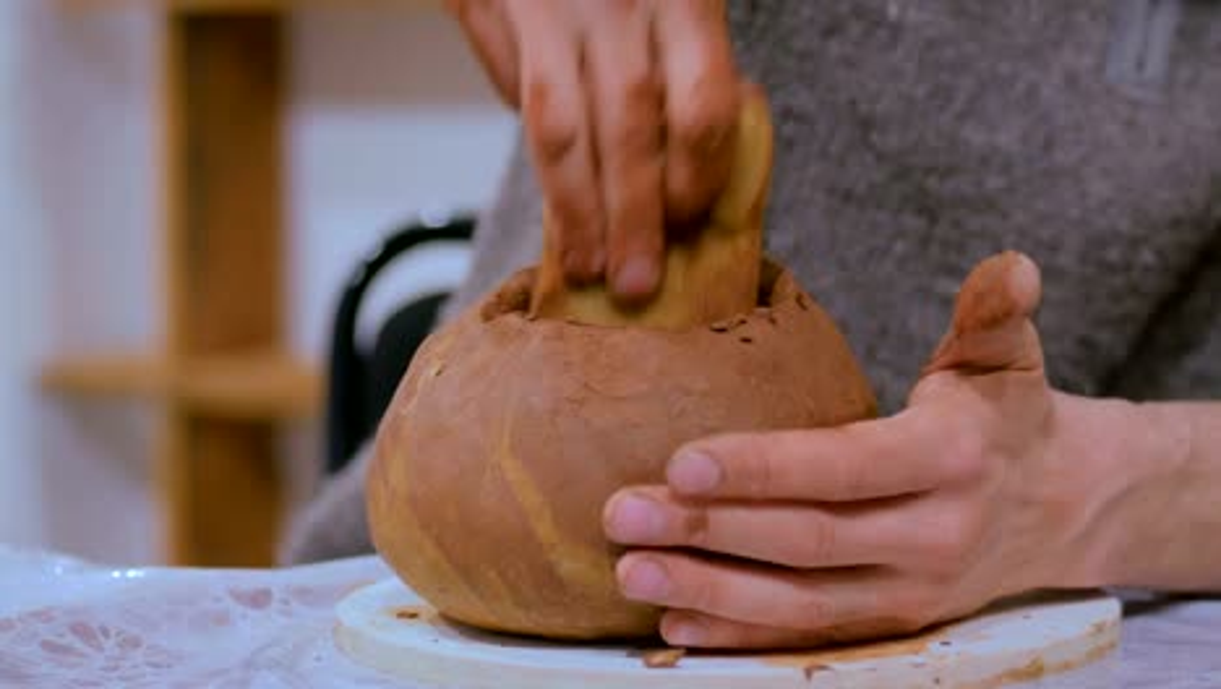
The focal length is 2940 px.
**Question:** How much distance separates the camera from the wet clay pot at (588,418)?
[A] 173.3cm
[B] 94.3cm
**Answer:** B

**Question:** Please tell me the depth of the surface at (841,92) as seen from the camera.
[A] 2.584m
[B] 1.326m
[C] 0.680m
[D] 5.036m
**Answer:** B

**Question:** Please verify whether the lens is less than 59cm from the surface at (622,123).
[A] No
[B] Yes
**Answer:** A

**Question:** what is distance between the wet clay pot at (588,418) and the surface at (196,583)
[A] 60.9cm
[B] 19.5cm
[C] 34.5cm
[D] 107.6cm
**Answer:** B

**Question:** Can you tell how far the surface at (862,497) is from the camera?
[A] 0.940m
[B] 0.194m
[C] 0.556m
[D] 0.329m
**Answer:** A

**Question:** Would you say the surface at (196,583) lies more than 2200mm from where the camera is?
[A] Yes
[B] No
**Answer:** B

